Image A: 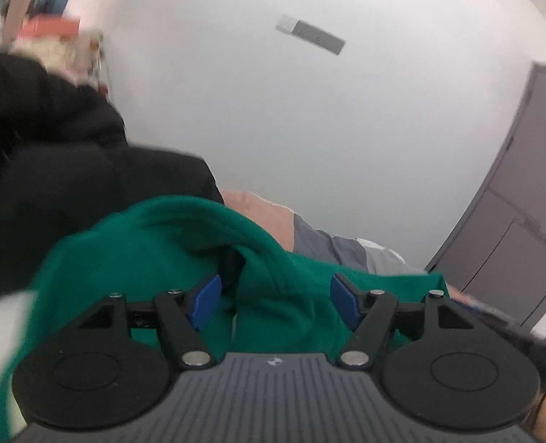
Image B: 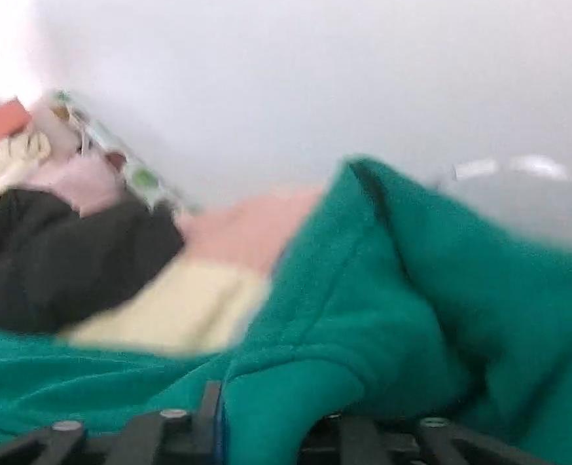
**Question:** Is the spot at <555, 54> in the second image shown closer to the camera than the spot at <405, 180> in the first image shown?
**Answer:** Yep.

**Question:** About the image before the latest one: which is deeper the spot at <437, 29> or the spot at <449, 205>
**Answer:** The spot at <449, 205>.

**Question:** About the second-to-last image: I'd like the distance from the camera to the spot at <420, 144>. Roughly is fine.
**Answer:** 1.3 metres.

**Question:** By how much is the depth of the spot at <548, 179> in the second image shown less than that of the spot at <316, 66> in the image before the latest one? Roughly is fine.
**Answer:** 0.8 metres.

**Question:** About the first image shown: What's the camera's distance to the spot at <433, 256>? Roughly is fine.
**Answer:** 1.7 metres.

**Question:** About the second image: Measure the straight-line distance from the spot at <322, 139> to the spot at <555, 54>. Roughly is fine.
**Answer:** 0.8 metres.

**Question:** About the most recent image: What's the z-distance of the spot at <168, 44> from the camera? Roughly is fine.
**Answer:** 1.5 metres.

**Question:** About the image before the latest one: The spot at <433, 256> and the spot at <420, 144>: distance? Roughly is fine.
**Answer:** 0.8 metres.

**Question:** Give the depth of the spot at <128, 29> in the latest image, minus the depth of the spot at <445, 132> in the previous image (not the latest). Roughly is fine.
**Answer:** 0.3 metres.

